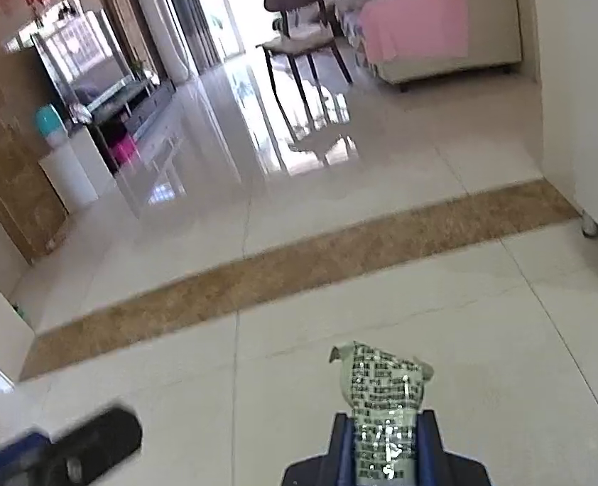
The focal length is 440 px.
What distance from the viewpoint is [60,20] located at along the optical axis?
3.149 metres

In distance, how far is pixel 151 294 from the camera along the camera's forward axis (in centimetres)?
151.7

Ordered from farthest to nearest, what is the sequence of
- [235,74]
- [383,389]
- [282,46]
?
1. [235,74]
2. [282,46]
3. [383,389]

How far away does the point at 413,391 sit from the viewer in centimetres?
11.5

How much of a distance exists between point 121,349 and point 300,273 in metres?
0.640

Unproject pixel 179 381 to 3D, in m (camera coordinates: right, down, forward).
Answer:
(-0.335, 0.359, 1.120)

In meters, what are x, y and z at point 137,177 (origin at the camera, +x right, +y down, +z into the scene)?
(-1.063, -0.449, 2.722)

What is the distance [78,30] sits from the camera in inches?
135.91

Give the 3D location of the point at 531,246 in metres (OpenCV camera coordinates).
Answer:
(0.633, -0.008, 1.085)

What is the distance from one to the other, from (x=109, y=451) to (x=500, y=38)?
8.504 ft

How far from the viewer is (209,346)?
46.67 inches

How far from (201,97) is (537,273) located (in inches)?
147.71

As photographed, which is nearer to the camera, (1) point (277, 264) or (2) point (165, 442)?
(2) point (165, 442)

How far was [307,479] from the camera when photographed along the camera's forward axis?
0.084 m

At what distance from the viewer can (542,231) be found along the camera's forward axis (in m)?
1.118

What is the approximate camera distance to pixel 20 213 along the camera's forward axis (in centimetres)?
236.3

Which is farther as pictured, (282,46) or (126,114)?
(126,114)

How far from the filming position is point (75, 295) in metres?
1.772

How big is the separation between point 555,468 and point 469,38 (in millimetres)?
2203

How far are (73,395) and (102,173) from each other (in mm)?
2017

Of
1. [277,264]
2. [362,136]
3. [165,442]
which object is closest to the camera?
[165,442]

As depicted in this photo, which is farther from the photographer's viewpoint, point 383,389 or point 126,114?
point 126,114

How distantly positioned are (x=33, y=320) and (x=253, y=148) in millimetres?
1430
